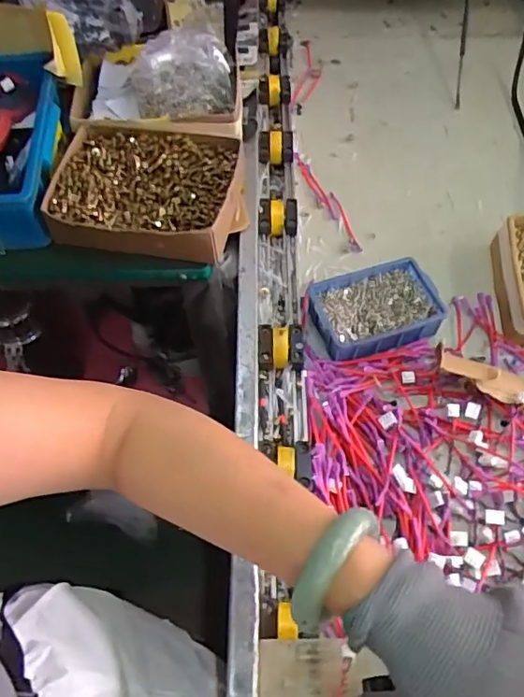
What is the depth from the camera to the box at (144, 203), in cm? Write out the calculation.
Edges: (43, 196), (248, 219)
Actual span across the view ≈ 25.7 cm
Apparent span = √((248 − 43)² + (219 − 196)²) = 206 px
Focal length ≈ 560 px
Distance = focal length × actual span ÷ apparent span = 560 × 25.7 ÷ 206 = 69.9 cm
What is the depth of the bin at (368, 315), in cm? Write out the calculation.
Edges: (314, 326), (438, 292)
Actual span across the view ≈ 15.9 cm
Apparent span = √((438 − 314)² + (326 − 292)²) = 129 px
Distance = focal length × actual span ÷ apparent span = 560 × 15.9 ÷ 129 = 69.0 cm
